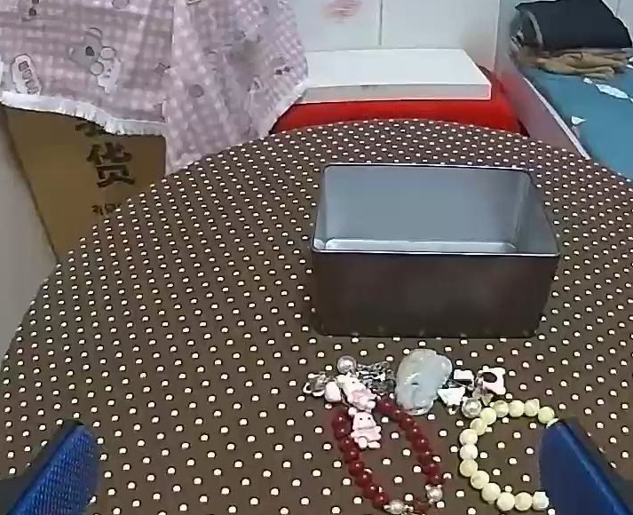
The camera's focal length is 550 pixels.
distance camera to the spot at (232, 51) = 43.3 inches.
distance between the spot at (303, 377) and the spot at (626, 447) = 7.8 inches.
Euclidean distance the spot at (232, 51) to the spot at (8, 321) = 29.5 inches.
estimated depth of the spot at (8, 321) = 40.9 inches.
